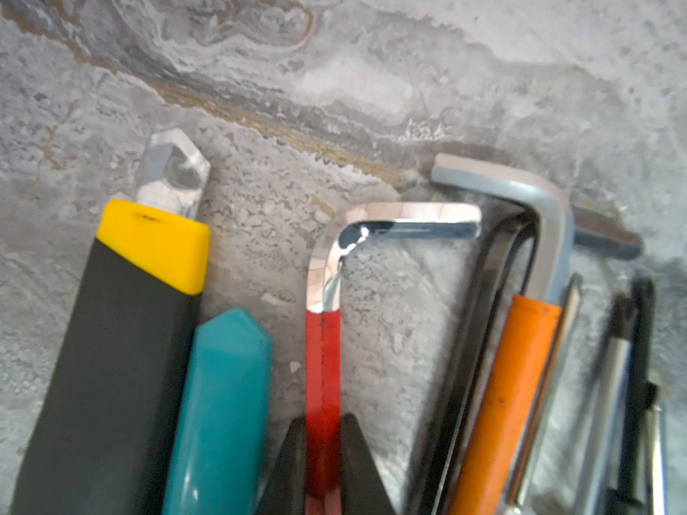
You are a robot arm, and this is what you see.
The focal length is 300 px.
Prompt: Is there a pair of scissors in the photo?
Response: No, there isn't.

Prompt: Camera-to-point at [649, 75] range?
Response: 10.3 cm.

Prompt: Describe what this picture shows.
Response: Several hand tools, including L-shaped hex keys with coloured sleeves, lie on a grey stone-patterned surface beside a black-and-yellow tool and a teal object.

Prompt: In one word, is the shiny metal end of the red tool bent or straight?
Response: Bent

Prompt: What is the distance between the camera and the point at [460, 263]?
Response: 10.0 cm.

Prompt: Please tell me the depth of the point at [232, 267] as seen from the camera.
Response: 9.3 cm.

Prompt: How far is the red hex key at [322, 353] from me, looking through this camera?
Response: 8.7 cm.

